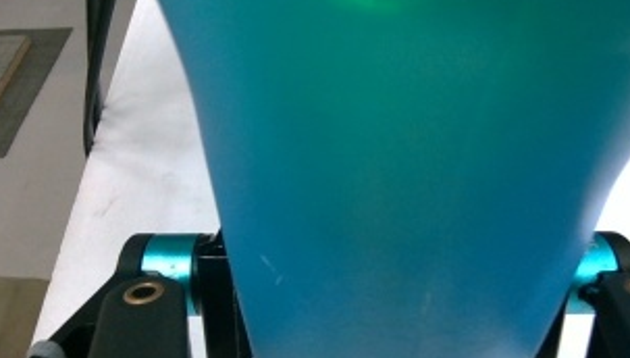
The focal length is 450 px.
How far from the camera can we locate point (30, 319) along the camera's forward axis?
38.6cm

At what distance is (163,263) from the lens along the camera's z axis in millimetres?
82

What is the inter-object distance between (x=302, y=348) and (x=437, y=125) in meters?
0.044

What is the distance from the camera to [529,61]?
4.2 centimetres

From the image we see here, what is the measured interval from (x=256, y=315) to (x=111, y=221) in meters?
0.250

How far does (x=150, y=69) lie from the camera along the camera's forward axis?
1.277 feet

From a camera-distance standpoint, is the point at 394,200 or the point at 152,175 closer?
the point at 394,200

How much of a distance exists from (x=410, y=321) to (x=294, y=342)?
0.020m

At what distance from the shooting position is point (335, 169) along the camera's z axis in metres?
0.049

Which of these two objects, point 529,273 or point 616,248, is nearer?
point 529,273

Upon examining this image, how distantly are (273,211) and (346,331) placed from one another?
0.023m

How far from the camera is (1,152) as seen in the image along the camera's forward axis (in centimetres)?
128.0

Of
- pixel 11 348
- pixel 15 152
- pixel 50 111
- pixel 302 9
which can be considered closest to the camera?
pixel 302 9

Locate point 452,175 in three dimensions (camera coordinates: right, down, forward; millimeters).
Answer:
(15, 0, 48)

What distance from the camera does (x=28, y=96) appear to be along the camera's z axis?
56.23 inches

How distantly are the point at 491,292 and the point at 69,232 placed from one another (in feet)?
0.951

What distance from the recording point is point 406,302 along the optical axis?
60mm

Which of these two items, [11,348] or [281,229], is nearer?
[281,229]

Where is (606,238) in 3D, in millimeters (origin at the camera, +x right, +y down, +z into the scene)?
(55, 11, 84)

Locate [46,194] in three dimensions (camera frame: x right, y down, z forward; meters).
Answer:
(-0.700, 0.041, 1.179)

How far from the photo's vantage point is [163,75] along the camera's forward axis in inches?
15.09

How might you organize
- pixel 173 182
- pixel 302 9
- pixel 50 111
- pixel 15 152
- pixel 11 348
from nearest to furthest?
pixel 302 9 → pixel 173 182 → pixel 11 348 → pixel 15 152 → pixel 50 111

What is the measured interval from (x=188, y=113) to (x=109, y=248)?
4.84 inches
